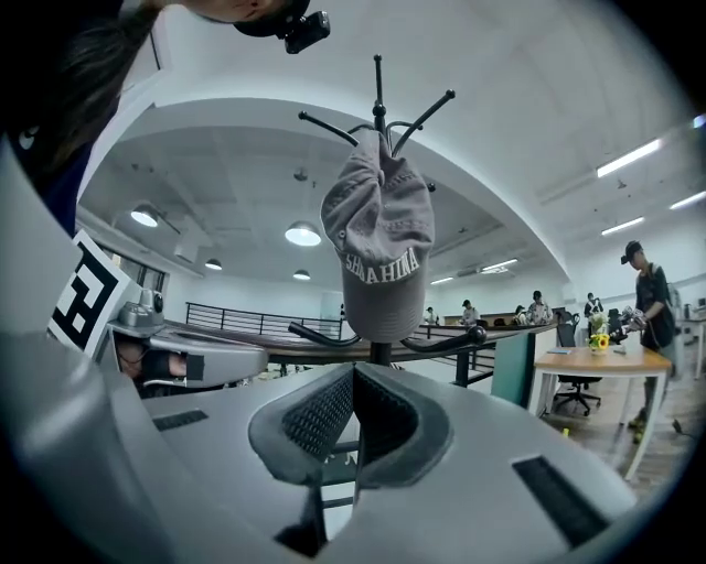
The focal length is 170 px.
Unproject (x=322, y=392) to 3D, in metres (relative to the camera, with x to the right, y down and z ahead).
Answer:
(-0.015, 0.054, 0.071)

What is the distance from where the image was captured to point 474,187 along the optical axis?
43.77 inches

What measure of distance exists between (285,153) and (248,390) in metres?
3.11

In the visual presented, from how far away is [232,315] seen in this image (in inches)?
193.74

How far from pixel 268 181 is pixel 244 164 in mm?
539

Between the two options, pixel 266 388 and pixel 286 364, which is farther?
pixel 286 364

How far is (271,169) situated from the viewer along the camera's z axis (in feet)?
7.84

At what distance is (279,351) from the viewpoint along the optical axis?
1.507 ft

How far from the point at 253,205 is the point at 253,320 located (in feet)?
12.57

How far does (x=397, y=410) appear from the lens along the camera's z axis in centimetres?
6.4

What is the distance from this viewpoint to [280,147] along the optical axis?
6.587ft

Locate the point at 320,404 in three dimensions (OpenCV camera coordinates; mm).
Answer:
(-16, 59, 68)

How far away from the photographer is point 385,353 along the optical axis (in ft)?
0.75

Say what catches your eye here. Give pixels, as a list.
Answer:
- cap [377,248]

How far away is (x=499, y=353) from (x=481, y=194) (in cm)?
131.8

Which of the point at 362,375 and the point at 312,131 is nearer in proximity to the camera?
the point at 362,375

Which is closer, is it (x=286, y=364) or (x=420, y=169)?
(x=286, y=364)

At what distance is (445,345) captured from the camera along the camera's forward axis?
7.01 inches
